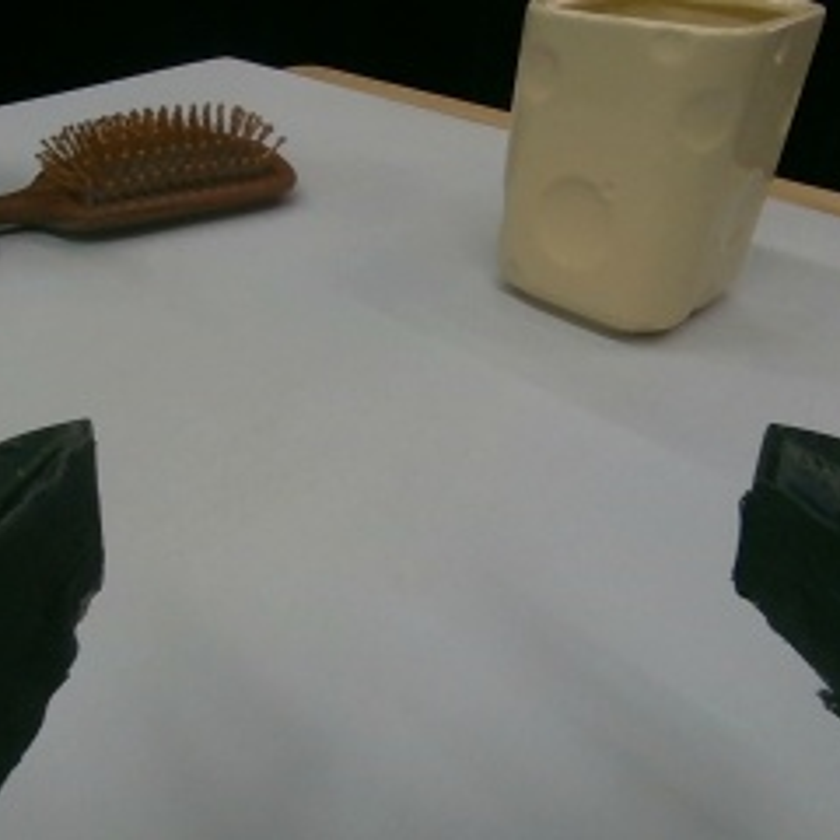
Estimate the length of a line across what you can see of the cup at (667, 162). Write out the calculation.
Actual span ≈ 9.8 cm
Edges: (507, 145), (775, 174)
Apparent span = √((775 − 507)² + (174 − 145)²) = 270 px
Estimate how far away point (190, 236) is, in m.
0.37
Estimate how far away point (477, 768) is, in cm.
15.9
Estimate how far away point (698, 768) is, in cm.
15.8
